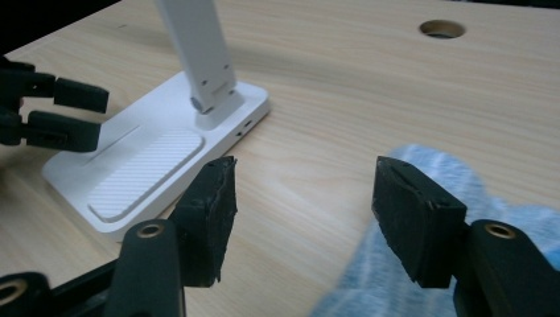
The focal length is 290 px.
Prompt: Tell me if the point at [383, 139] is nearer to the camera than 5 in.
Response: No.

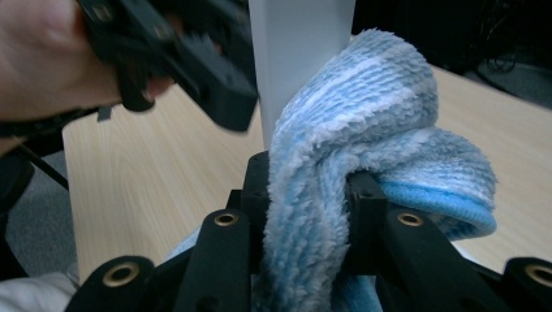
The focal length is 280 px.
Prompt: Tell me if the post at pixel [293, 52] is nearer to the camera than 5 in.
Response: Yes.

